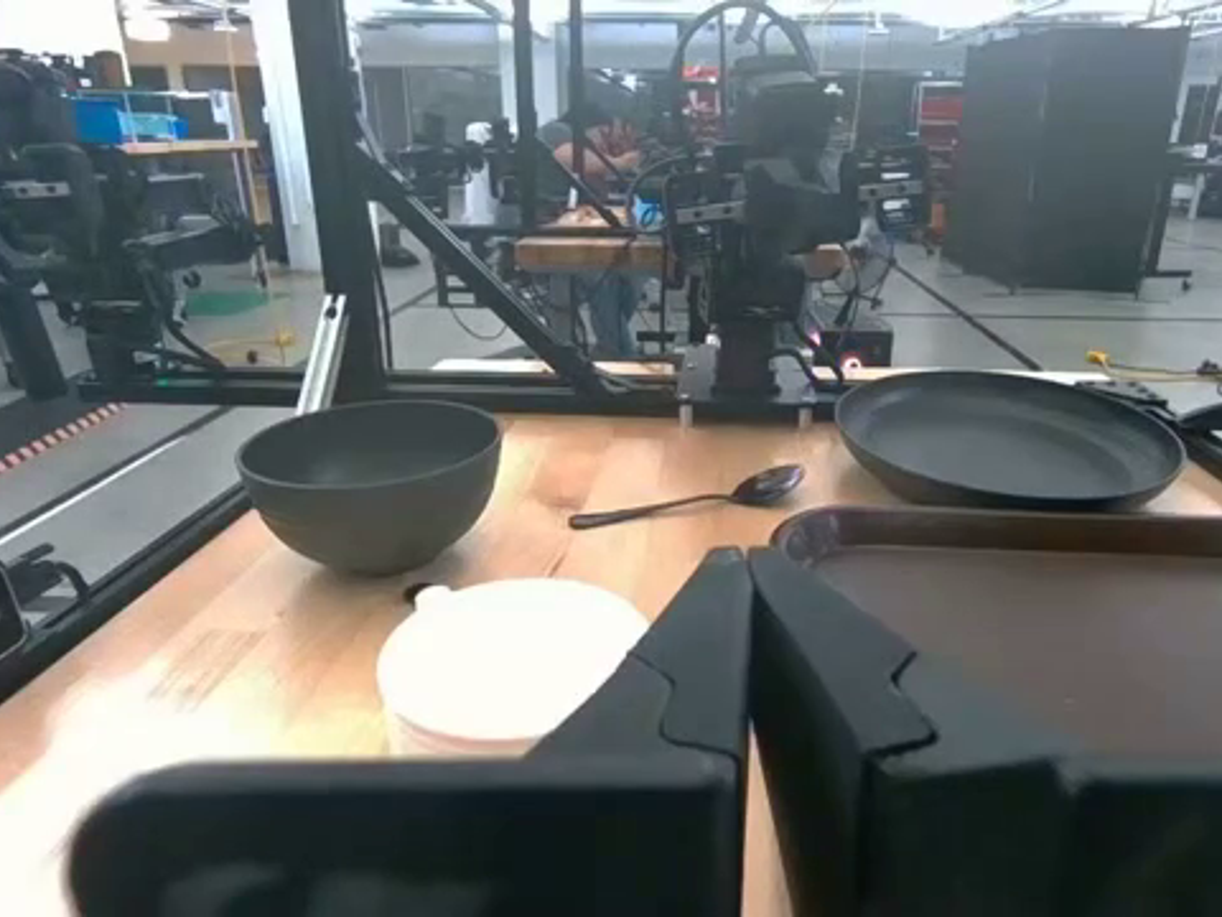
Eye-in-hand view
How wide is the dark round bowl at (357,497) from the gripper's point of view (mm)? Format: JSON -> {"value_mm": 128}
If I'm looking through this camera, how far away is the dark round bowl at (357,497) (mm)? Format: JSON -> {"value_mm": 420}
